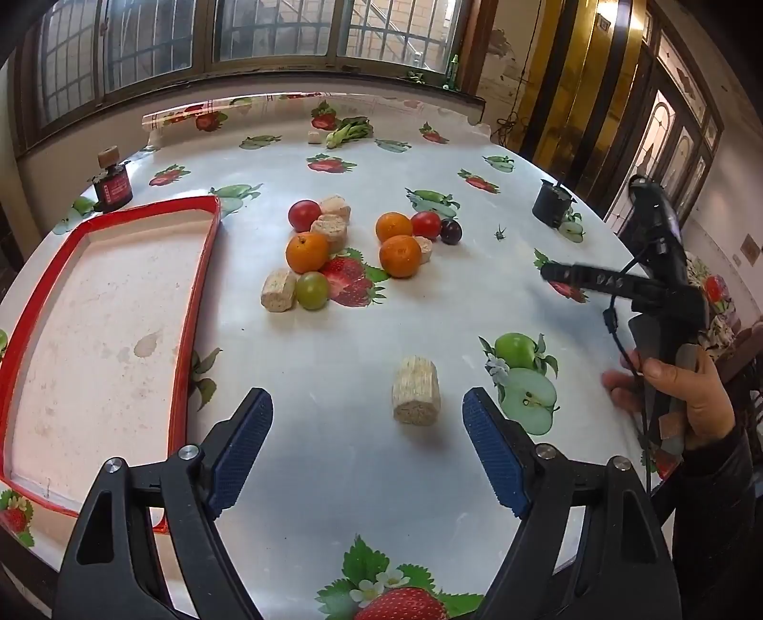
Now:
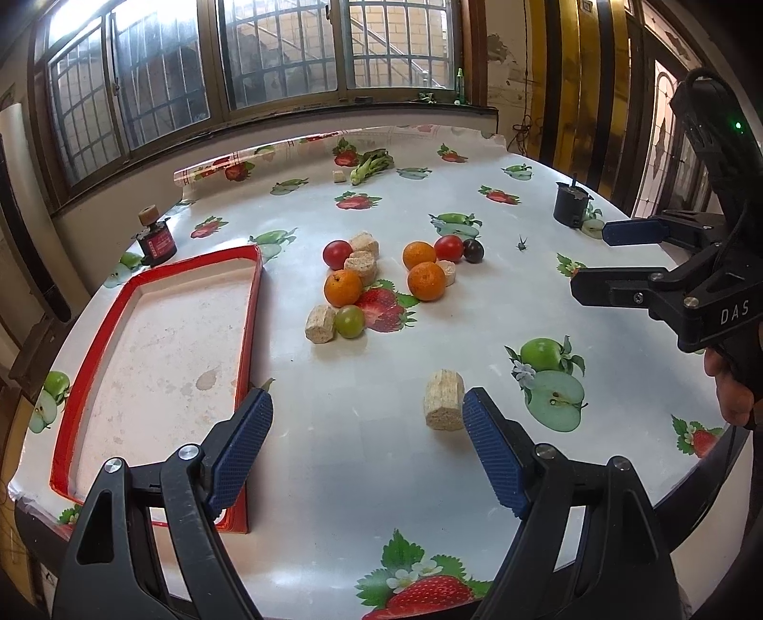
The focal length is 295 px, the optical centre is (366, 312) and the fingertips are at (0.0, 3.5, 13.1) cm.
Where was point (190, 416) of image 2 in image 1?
[126, 387]
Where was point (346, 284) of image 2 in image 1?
[312, 248]
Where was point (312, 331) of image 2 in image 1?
[268, 297]
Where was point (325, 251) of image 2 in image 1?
[291, 211]
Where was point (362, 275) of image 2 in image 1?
[331, 241]
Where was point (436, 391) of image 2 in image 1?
[409, 381]
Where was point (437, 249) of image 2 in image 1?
[414, 224]
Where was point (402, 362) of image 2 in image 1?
[368, 342]
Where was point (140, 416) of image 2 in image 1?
[73, 384]
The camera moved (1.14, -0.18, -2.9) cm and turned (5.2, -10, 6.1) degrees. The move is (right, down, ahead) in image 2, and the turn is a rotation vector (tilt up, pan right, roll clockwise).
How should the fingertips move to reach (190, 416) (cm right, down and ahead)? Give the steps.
In image 1: (126, 387)
Lens distortion: too large to triangulate
Estimated depth ~ 19.6 cm
Right of the camera ~ -14.2 cm
Down from the camera ~ 8.4 cm
Offset = (right, down, depth) - fingertips = (-14.2, 8.4, 19.6) - (0.0, 3.5, 13.1) = (-14.2, 4.9, 6.5) cm
Between the fingers? no
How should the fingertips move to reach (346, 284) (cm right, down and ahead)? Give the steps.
In image 1: (312, 248)
Lens distortion: too large to triangulate
Estimated depth ~ 26.5 cm
Right of the camera = (x - centre x) * depth / focal length = (346 - 366) * 26.5 / 295 = -1.8 cm
Down from the camera = (y - centre y) * depth / focal length = (284 - 312) * 26.5 / 295 = -2.5 cm
Offset = (right, down, depth) - fingertips = (-1.8, -2.5, 26.5) - (0.0, 3.5, 13.1) = (-1.8, -6.0, 13.4) cm
Between the fingers? no
